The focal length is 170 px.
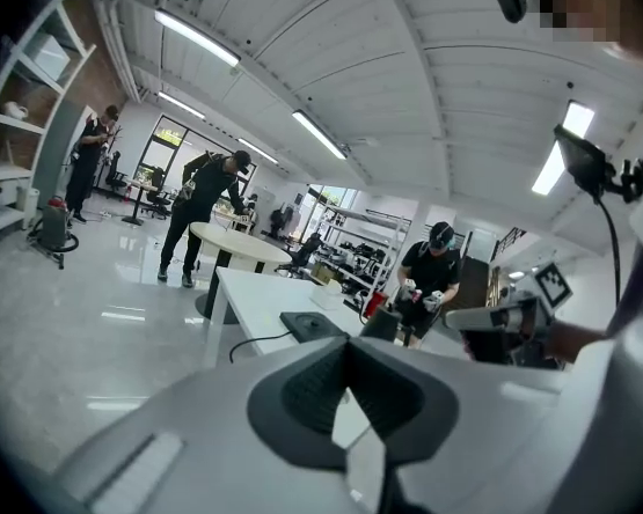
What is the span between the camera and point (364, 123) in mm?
2108

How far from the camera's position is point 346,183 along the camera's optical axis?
4.401 m

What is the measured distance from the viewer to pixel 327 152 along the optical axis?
137.03 inches

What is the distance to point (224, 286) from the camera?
2.073 ft

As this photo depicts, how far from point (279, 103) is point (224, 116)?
1.513 metres

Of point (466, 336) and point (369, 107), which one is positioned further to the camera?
point (369, 107)

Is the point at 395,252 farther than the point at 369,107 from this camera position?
Yes

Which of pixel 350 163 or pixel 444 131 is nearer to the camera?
pixel 444 131

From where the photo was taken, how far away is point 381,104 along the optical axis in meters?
1.625

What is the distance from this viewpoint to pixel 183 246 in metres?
2.741

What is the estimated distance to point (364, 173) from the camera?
12.023ft

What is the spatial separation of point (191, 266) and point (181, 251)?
1018mm

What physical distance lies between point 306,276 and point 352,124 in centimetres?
324.5

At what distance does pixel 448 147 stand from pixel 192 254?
3510mm

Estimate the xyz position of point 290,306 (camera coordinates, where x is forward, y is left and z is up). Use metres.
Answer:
(0.695, 0.128, -0.199)

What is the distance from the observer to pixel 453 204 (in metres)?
2.706

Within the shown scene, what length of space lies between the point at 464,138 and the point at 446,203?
5.135ft

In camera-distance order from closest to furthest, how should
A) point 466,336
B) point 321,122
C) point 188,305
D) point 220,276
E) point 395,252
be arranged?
point 466,336
point 220,276
point 188,305
point 321,122
point 395,252

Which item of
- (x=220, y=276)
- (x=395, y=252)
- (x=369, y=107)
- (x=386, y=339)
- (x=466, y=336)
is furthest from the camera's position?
(x=395, y=252)

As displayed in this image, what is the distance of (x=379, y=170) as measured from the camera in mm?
3370

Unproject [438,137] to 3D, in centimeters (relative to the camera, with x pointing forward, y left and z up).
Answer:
(148.6, -131.0, 138.6)

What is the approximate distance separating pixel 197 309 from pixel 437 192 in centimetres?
416.3

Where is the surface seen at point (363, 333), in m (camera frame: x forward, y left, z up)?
(0.586, -0.145, -0.278)
